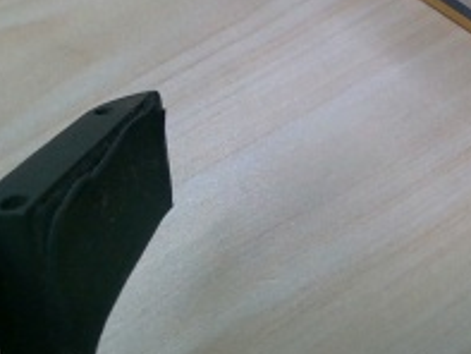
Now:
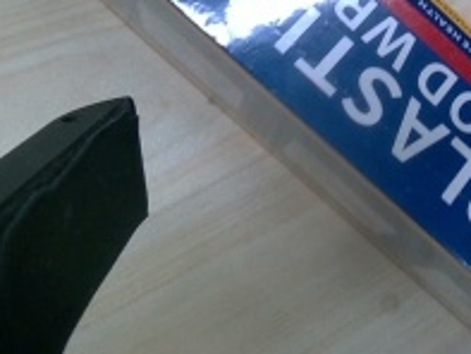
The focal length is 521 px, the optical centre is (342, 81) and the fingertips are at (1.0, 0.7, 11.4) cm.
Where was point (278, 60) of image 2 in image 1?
out of view
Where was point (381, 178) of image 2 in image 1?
out of view
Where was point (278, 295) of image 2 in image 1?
[436, 102]
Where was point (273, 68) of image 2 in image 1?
out of view
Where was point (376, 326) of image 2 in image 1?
out of view
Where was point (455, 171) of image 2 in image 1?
out of view
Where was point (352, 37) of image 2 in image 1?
out of view
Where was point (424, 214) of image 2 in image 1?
out of view
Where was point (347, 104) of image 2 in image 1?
out of view
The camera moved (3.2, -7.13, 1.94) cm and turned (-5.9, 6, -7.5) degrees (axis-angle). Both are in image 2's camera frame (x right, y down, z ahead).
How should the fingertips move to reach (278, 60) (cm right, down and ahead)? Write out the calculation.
Match in image 1: out of view, so can't triangulate
Depth by eye ≈ 11.4 cm
Right of the camera = (x − centre x) × depth / focal length = (278 − 342) × 11.4 / 521 = -1.4 cm
Down from the camera = (y − centre y) × depth / focal length = (60 − 81) × 11.4 / 521 = -0.5 cm
From the fingertips = (right, down, depth) − fingertips = (-1.4, -0.5, 11.4) − (1.0, 0.7, 11.4) = (-2.4, -1.2, 0.0) cm
Between the fingers? maybe
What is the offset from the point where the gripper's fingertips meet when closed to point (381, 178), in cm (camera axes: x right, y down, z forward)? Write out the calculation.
Match in image 1: out of view, so can't triangulate
Depth by eye ≈ 11.5 cm
Right of the camera = (x − centre x) × depth / focal length = (381 − 342) × 11.5 / 521 = 0.9 cm
Down from the camera = (y − centre y) × depth / focal length = (178 − 81) × 11.5 / 521 = 2.1 cm
From the fingertips = (right, down, depth) − fingertips = (0.9, 2.1, 11.5) − (1.0, 0.7, 11.4) = (-0.1, 1.4, 0.1) cm
Between the fingers? maybe
